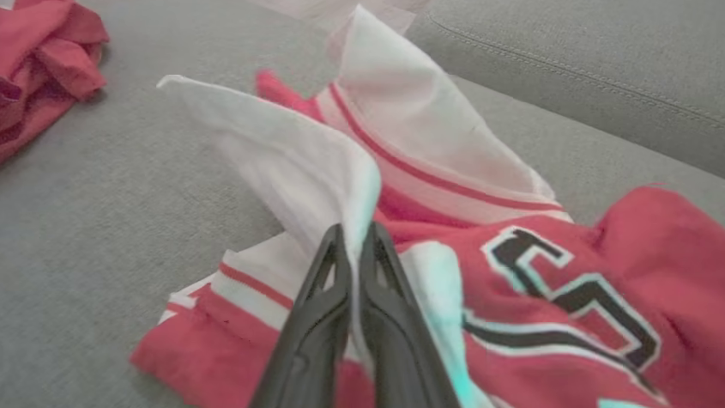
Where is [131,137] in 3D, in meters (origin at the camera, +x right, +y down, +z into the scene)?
(-0.137, -0.039, 0.246)

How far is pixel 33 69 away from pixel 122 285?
16.7cm

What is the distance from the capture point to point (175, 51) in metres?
0.321

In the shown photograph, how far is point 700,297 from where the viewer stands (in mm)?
141

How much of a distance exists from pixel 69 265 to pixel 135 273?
33 mm

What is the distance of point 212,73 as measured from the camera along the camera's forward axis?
0.298m

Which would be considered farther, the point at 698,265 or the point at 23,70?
the point at 23,70

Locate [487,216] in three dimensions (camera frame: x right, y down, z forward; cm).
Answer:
(4.7, 0.5, 16.2)

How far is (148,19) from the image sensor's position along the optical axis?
0.367m

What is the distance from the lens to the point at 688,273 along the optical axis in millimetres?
146

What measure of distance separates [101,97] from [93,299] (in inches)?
6.34

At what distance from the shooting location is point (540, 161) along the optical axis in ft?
0.806

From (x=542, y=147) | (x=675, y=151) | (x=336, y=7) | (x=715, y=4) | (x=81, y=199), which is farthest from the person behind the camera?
(x=336, y=7)

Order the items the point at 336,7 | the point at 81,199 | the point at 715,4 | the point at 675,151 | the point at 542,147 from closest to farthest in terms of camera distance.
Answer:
the point at 81,199 → the point at 542,147 → the point at 675,151 → the point at 715,4 → the point at 336,7

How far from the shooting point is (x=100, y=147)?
0.239 meters

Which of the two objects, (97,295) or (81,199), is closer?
(97,295)

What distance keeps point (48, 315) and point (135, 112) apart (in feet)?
0.457

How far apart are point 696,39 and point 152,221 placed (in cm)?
48.6

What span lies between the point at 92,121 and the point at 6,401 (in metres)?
0.169

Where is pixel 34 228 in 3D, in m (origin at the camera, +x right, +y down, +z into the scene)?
(-0.160, 0.012, 0.200)

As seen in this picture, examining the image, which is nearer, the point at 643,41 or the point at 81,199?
the point at 81,199

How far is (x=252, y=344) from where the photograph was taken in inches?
5.96

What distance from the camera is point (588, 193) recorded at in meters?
0.225
